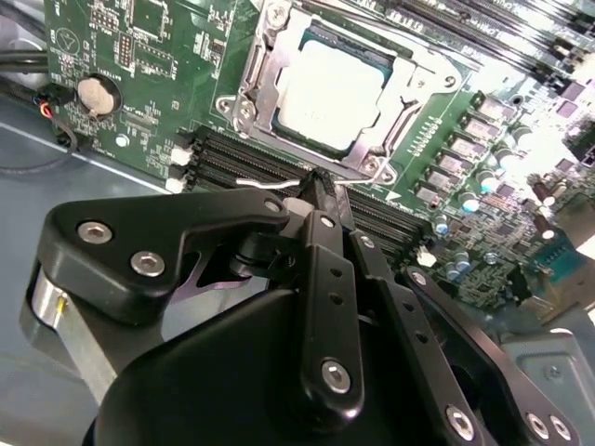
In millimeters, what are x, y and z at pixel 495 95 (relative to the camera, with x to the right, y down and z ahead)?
(92, -57, 167)

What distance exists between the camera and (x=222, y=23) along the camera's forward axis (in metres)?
0.168

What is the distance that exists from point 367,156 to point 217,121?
8.3 centimetres

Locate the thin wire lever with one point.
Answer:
(275, 186)

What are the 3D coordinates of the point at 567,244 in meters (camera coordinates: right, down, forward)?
(0.150, 0.014, 0.202)

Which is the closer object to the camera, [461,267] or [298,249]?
[298,249]

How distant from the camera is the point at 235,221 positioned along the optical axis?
101mm

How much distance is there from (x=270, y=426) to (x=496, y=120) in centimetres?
17.1

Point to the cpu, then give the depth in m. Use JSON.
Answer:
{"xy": [330, 93], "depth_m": 0.171}

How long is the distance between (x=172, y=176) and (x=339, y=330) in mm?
158

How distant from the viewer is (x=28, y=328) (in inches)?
3.25

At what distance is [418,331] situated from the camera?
8.7 centimetres

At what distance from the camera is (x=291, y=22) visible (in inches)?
6.20

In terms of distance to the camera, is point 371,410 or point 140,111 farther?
point 140,111

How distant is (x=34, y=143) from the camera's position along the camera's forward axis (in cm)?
21.4

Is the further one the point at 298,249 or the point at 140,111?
the point at 140,111

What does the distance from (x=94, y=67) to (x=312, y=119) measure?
119mm

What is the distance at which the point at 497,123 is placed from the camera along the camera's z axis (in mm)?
174

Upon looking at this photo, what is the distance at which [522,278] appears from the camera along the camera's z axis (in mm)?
215
